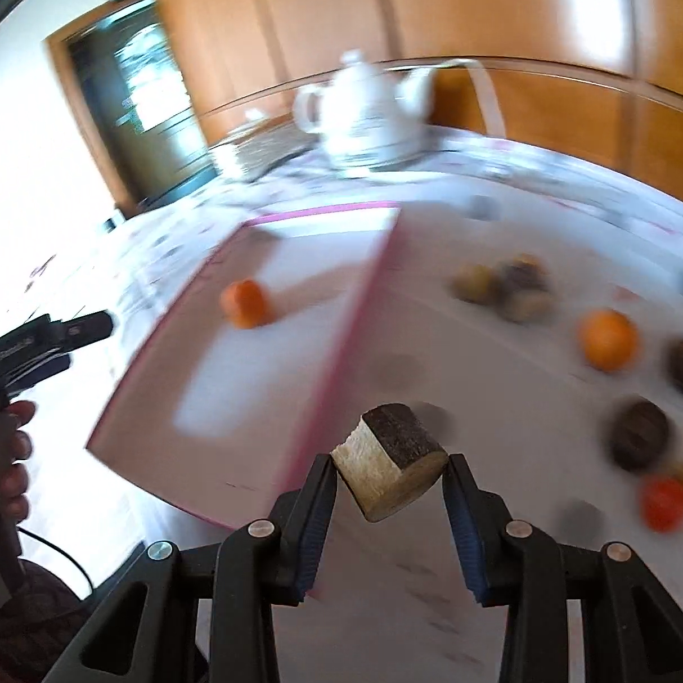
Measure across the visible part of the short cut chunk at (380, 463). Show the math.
Physical size ≈ 3.0 cm
Opposite edges: (348, 489), (425, 429)
Apparent size = √((425 − 348)² + (489 − 429)²) = 98 px
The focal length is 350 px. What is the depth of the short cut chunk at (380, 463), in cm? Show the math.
Distance = focal length × physical size ÷ apparent size = 350 × 3.0 ÷ 98 = 10.7 cm
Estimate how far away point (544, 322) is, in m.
0.22
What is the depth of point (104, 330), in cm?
16.4
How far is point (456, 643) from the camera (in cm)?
11.7
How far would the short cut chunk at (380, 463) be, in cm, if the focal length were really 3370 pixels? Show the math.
Distance = focal length × physical size ÷ apparent size = 3370 × 3.0 ÷ 98 = 103.2 cm
